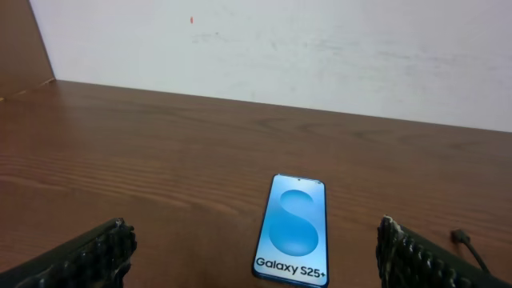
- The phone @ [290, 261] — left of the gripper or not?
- No.
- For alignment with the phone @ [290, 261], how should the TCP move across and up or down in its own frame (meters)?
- Move 0.034 m to the right and 0.149 m down.
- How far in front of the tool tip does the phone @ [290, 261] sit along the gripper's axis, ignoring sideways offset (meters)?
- Looks like 0.112 m.
